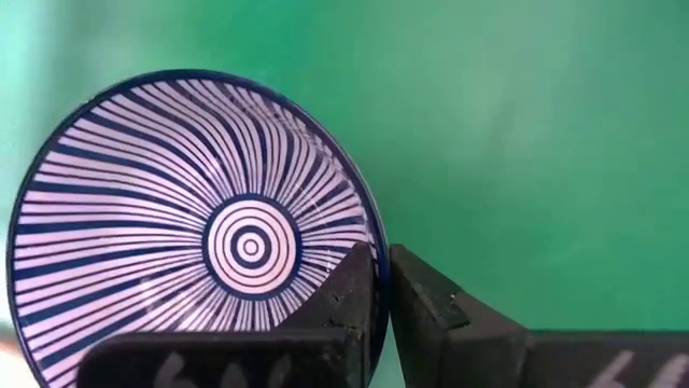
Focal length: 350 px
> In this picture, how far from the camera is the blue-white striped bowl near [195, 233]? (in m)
0.139
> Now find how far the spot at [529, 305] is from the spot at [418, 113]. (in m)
0.091
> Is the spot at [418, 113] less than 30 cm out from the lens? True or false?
True.
